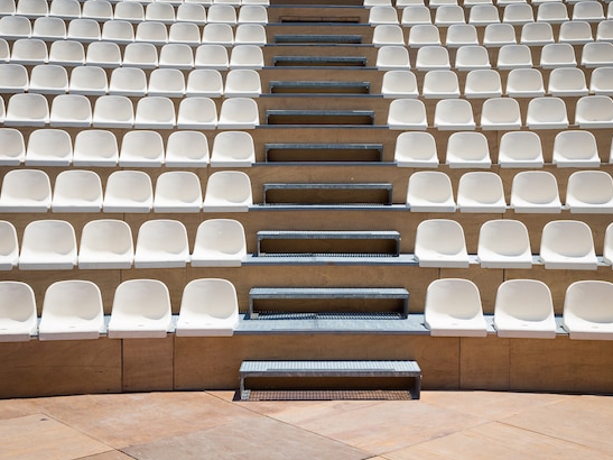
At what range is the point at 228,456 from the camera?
114 inches

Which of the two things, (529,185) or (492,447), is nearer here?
(492,447)

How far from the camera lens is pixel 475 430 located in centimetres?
319

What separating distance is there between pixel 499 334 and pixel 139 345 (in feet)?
6.24

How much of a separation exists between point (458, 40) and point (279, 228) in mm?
3498

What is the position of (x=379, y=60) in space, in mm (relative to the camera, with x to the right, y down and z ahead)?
(686, -1599, 6726)

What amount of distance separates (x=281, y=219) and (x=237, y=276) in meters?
0.58

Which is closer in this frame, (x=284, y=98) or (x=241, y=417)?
(x=241, y=417)

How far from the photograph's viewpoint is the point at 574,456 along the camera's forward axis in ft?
9.47

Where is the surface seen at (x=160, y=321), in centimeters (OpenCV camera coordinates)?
(-78, 49, 386)

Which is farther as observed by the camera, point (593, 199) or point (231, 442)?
point (593, 199)

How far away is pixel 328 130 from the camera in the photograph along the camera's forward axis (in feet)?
17.9

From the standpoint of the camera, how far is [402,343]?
3.85 meters

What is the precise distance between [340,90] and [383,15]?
1.69 meters

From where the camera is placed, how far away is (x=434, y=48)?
6714 millimetres

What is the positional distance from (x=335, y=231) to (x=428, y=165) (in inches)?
35.1

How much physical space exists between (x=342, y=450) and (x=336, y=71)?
4.21 m

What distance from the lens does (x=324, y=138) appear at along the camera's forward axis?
5.47 metres

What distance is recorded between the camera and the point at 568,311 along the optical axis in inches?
153

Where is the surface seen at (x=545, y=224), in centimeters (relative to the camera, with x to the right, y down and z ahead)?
(154, -3, 458)

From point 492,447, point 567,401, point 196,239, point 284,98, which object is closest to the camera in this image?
point 492,447

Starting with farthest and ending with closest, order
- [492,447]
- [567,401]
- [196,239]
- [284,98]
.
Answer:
[284,98] → [196,239] → [567,401] → [492,447]

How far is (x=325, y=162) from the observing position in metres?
5.46
